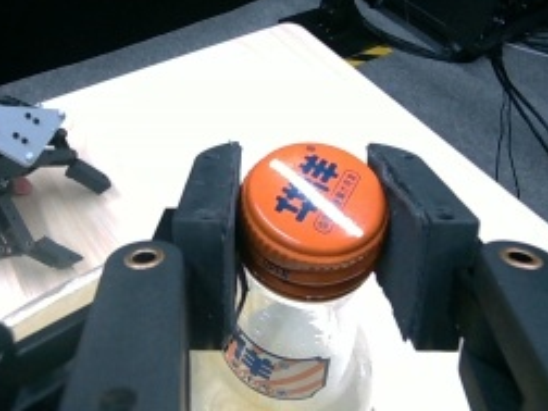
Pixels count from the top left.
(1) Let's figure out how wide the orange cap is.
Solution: 2.5 centimeters.
